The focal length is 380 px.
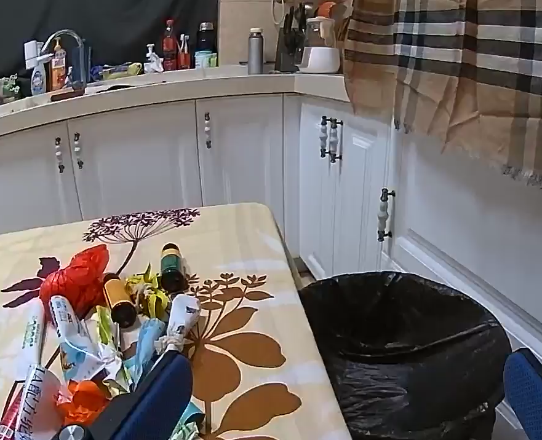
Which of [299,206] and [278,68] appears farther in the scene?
[278,68]

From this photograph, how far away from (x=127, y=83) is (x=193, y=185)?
68.0cm

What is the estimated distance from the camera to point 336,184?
1039 millimetres

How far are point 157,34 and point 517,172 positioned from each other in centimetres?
168.5

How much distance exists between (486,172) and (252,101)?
0.889 metres

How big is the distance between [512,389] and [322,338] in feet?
1.303

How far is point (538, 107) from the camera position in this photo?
1.084ft

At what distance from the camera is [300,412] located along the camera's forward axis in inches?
8.39

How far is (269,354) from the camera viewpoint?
10.49 inches

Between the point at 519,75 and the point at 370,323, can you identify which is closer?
the point at 519,75

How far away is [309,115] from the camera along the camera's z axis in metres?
1.200

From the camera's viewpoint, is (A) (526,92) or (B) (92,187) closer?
(A) (526,92)

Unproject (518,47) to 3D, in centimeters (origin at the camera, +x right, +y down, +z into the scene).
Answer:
(27.2, -21.0, 33.7)

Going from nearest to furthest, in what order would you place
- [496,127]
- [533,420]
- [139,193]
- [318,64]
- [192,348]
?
1. [533,420]
2. [192,348]
3. [496,127]
4. [139,193]
5. [318,64]

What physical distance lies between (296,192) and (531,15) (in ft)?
3.638

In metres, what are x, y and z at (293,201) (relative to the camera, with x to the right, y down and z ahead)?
(0.081, -0.067, 1.404)

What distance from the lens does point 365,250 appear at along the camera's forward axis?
92.6cm

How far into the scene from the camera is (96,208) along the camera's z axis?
47.83 inches

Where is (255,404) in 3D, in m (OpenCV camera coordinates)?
(-0.014, 0.117, 0.223)

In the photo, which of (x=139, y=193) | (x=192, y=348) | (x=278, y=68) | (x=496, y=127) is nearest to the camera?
(x=192, y=348)

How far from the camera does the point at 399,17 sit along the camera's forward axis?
0.563 meters

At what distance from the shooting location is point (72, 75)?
148.8 cm

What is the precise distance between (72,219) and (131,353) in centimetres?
110.2
